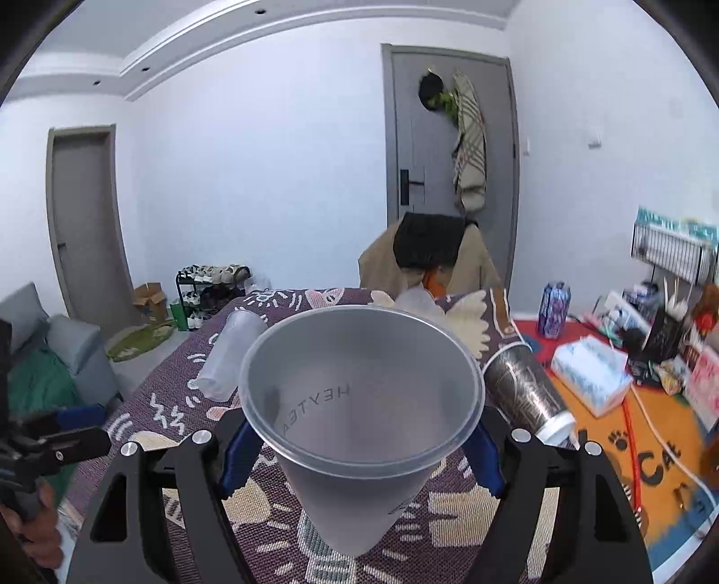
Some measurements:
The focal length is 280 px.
From where this photo was taken, how far away is the point at (229, 439)? Report lengths in inches. Format: JSON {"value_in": 3.0}
Can you see the frosted plastic cup? Format: JSON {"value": true}
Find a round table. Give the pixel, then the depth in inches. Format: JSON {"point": null, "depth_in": null}
Please tell me the depth of the point at (585, 281) as seen from the camera. Report lengths in inches. Format: JSON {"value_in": 34.8}
Distance of the point at (421, 378) relative to the chair at (432, 261)? Report lengths in inches. Format: JSON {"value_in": 37.9}
